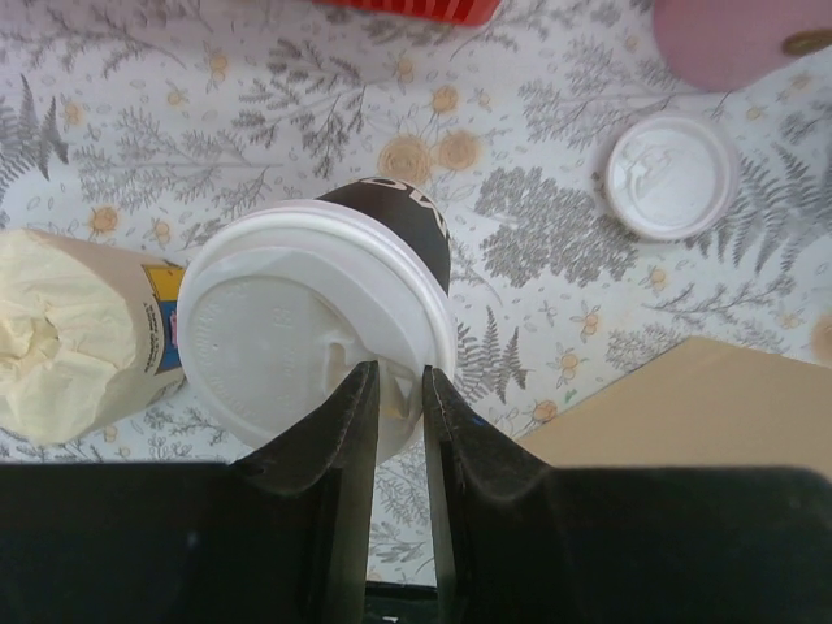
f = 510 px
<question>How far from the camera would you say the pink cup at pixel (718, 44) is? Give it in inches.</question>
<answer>12.8 in</answer>
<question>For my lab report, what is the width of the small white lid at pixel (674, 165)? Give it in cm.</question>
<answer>9.7 cm</answer>
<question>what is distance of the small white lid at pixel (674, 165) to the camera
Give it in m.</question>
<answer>0.373 m</answer>
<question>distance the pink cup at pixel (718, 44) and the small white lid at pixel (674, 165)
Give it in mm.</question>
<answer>80 mm</answer>
